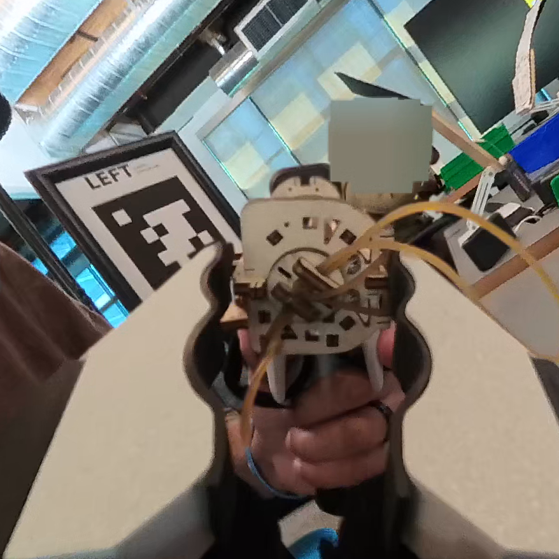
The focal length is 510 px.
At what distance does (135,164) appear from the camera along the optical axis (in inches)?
29.85

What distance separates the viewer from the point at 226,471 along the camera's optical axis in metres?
0.078

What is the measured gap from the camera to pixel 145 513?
0.218 feet

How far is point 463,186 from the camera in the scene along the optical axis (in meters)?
1.951

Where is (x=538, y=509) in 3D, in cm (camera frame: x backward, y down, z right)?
(-6.4, 3.0, 3.4)

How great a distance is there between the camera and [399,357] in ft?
0.343

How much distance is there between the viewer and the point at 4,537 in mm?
65

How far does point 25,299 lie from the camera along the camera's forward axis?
38.7 cm

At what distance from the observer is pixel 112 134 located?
490.2 cm

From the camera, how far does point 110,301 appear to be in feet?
14.919
